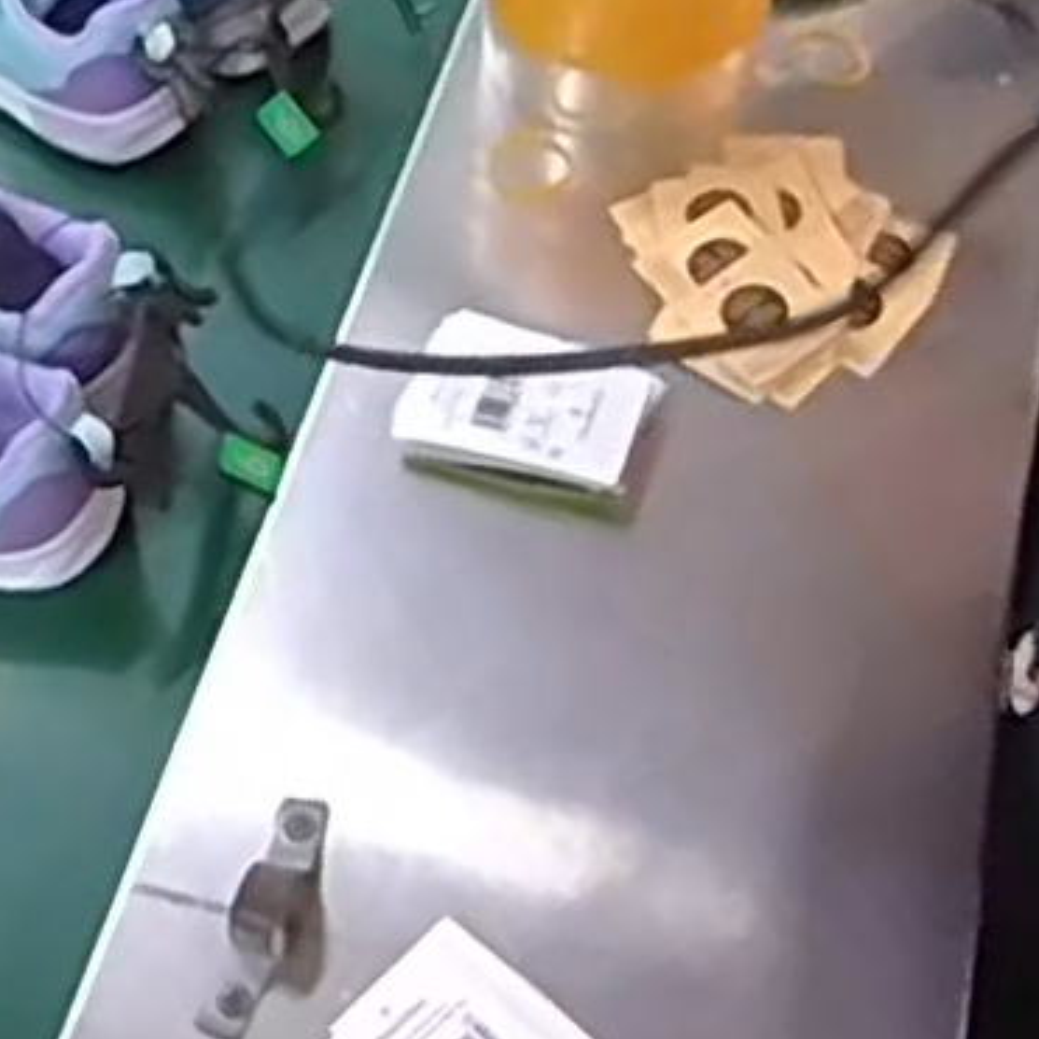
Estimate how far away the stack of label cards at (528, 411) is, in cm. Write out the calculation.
Opposite edges: (405, 382), (631, 454)
True span ≈ 8.2 cm
Span in the image = sqrt((631 - 405)^2 + (454 - 382)^2) = 237 px
Focal length ≈ 1730 px
Distance from the camera = focal length * true span / span in the image = 1730 * 8.2 / 237 = 59.9 cm
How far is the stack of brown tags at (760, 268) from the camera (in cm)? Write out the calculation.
Opposite edges: (648, 185), (873, 374)
True span ≈ 10.7 cm
Span in the image = sqrt((873 - 648)^2 + (374 - 185)^2) = 294 px
Distance from the camera = focal length * true span / span in the image = 1730 * 10.7 / 294 = 63.0 cm
